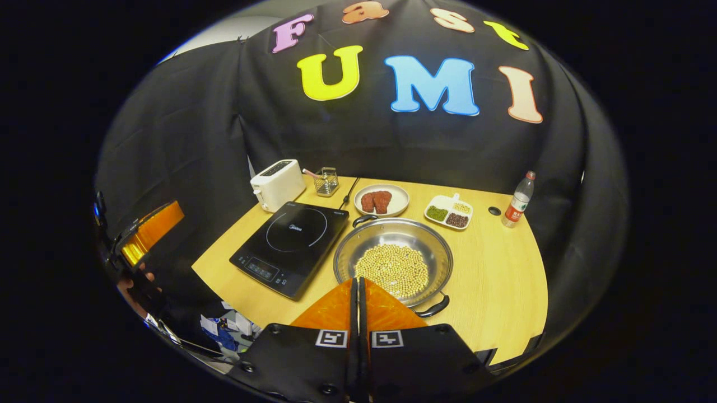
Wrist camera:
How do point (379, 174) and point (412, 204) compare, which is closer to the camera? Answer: It's point (412, 204).
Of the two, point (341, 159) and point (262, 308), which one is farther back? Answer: Point (341, 159).
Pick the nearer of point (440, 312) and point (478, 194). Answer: The closer one is point (440, 312).
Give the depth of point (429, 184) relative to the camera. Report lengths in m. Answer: Somewhere near 0.764 m.
